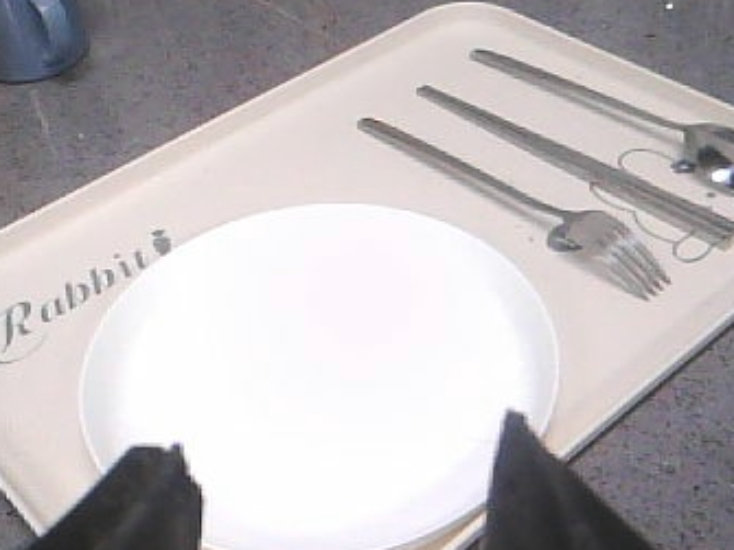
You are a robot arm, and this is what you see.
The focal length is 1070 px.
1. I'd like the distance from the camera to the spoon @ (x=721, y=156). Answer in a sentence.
Looking through the camera, the spoon @ (x=721, y=156) is about 51.3 centimeters away.
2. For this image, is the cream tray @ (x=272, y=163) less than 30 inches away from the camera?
yes
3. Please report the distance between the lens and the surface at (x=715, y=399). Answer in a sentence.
Along the camera's viewing axis, the surface at (x=715, y=399) is 41.4 centimeters out.
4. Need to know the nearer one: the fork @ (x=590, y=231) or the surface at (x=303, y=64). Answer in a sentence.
Of the two, the fork @ (x=590, y=231) and the surface at (x=303, y=64), the one nearest the camera is the fork @ (x=590, y=231).
